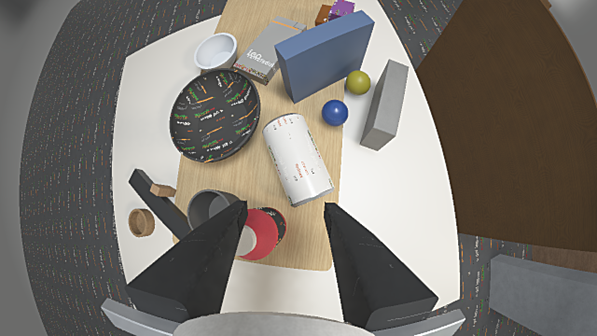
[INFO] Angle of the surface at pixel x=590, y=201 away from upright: 0 deg
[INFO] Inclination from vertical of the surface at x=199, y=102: 47 deg
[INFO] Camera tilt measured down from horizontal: 80 deg
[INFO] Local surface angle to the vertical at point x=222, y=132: 90 deg
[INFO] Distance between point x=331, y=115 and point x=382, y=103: 8.0 cm
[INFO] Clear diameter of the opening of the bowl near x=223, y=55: 7.7 cm
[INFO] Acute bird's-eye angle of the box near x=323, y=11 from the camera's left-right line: 72 deg
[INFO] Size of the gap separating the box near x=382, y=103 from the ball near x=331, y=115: 3.2 cm
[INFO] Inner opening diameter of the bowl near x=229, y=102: 15.4 cm
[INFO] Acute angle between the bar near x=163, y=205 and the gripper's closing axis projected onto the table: 34 deg
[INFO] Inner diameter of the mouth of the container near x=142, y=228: 4.5 cm
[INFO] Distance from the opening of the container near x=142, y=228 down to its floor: 1.9 cm
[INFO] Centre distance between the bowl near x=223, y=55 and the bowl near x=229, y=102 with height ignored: 13.3 cm
